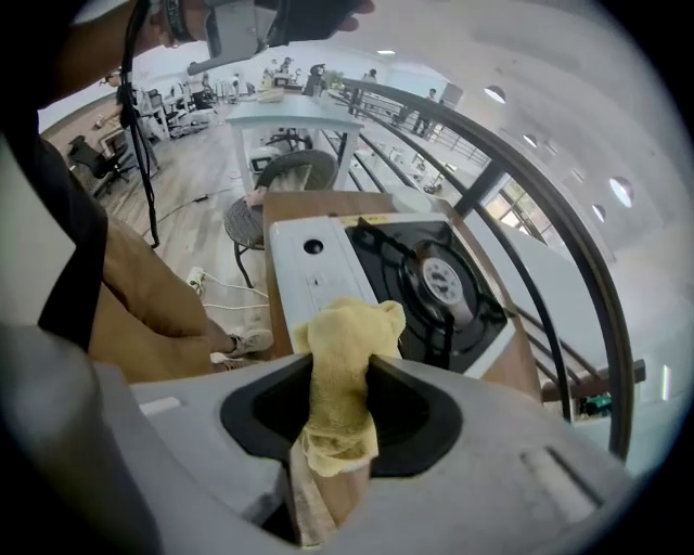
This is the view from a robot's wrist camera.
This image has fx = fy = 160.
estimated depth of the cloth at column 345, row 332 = 3.8in
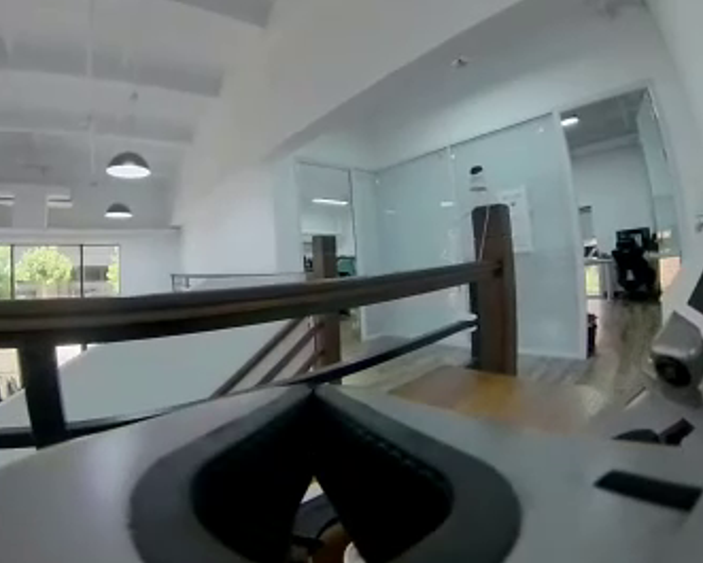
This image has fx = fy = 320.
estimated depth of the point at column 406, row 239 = 163.6in
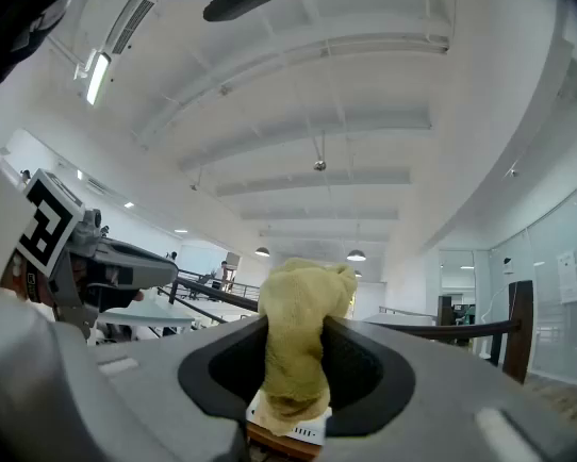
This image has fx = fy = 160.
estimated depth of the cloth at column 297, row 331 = 3.5in
